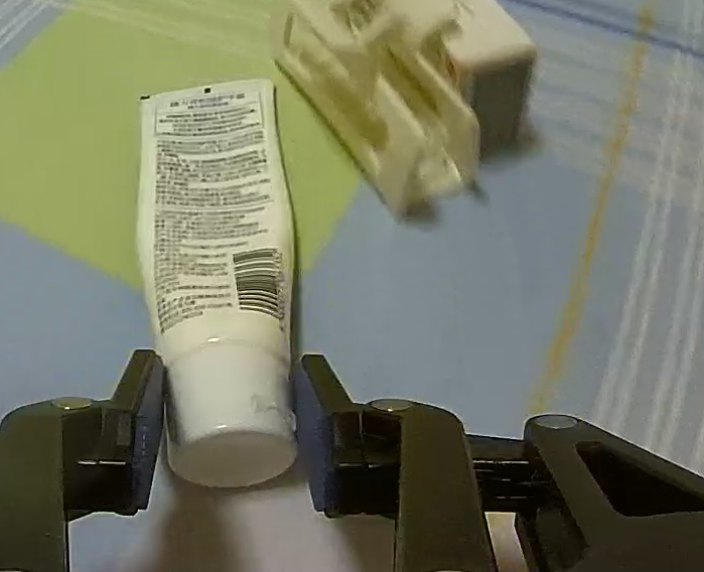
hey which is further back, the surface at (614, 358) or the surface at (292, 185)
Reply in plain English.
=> Of the two, the surface at (614, 358) and the surface at (292, 185), the farther is the surface at (292, 185).
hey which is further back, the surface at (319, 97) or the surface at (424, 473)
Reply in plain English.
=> Of the two, the surface at (319, 97) and the surface at (424, 473), the farther is the surface at (319, 97).
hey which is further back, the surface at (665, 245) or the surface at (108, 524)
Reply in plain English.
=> Of the two, the surface at (665, 245) and the surface at (108, 524), the farther is the surface at (665, 245).
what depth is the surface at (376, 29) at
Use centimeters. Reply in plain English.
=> By my estimate, the surface at (376, 29) is 19.9 centimetres from the camera.
